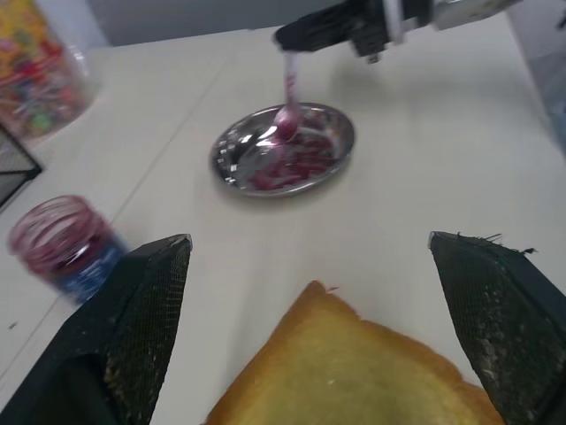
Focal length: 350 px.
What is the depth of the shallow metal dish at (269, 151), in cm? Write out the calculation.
True span ≈ 13.3 cm
Endpoints: (212, 157), (353, 144)
Span in pixels = √((353 − 212)² + (157 − 144)²) = 142 px
Distance = focal length × true span ÷ span in pixels = 350 × 13.3 ÷ 142 = 32.8 cm
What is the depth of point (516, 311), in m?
0.07
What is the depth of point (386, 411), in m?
0.17
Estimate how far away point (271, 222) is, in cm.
29.6
